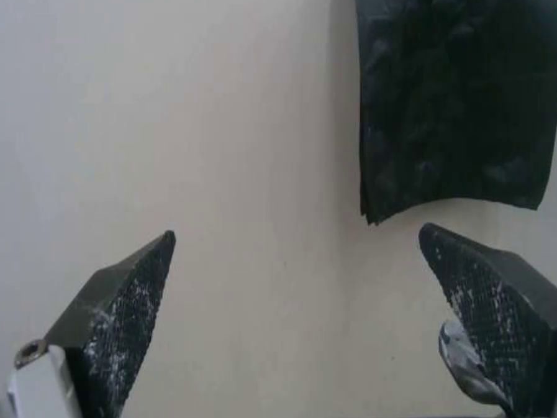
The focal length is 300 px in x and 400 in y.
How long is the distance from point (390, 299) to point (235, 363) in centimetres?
30.2

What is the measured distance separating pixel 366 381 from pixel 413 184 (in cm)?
32.4

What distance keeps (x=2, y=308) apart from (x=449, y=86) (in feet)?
2.376

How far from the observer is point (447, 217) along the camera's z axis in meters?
0.530

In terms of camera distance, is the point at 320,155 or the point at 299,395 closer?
the point at 320,155

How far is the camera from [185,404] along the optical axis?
57.4 centimetres

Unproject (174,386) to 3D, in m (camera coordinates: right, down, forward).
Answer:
(-0.194, 0.249, 0.559)

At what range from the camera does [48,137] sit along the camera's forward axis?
428 mm

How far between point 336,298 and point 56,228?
0.470 metres

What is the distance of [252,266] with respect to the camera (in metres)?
0.502

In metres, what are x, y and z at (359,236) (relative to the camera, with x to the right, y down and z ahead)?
(0.138, 0.035, 0.522)

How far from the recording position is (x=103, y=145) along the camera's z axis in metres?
0.434

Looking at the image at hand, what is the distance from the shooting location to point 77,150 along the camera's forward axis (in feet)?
1.424

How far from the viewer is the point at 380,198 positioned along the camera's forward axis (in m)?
0.429

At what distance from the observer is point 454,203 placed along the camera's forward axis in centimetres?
52.3

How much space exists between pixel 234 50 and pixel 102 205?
26.5 cm

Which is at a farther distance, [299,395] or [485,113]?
[299,395]

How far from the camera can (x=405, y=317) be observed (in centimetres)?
57.5

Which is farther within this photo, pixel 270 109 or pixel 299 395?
pixel 299 395

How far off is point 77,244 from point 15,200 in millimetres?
98

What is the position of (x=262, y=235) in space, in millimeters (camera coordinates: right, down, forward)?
(-25, 32, 488)
